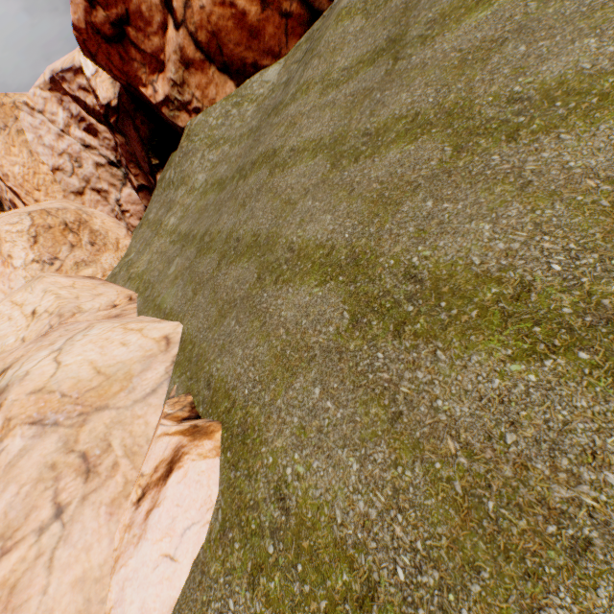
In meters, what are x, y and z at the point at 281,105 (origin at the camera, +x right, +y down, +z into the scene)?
(-1.03, -8.17, 12.42)

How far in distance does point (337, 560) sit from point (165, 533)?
264 centimetres

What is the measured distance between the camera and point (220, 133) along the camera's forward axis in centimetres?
1914

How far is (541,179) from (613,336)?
2.03 m

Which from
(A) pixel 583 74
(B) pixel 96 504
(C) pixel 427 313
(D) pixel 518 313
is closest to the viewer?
(D) pixel 518 313

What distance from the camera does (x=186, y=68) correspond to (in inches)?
788

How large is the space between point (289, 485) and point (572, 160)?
4.92 metres

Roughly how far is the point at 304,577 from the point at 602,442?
284 centimetres

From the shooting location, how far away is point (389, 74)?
24.0ft

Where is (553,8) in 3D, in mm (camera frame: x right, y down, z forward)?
(3904, -4742, 4871)

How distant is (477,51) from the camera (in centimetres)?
553

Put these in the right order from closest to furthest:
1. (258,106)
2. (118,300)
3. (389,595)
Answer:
1. (389,595)
2. (118,300)
3. (258,106)

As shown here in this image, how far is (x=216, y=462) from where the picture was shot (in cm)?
451

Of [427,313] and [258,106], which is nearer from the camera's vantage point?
[427,313]

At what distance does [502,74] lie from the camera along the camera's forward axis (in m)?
4.87

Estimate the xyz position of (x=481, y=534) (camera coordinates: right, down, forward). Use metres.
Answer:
(1.34, 1.75, 2.36)

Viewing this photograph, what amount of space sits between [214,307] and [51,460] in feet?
14.8

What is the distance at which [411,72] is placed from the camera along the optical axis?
6.63m

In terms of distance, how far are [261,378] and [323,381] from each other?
1.24 m

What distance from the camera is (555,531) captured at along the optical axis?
2.12 metres

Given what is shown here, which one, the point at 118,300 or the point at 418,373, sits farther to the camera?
the point at 118,300

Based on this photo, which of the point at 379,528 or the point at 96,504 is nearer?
the point at 379,528

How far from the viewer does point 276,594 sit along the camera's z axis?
120 inches
